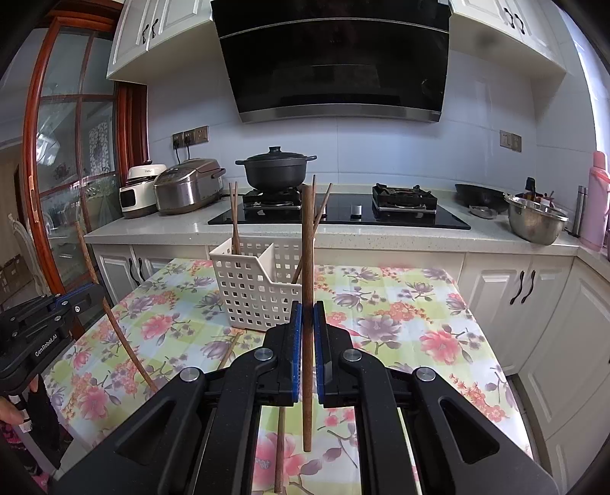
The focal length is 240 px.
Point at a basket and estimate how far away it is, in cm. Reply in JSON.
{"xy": [257, 291], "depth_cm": 34.8}
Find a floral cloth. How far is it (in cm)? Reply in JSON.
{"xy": [410, 316], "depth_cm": 40.4}
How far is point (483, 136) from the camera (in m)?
0.843
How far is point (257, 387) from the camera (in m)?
0.068
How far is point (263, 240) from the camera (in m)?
0.401
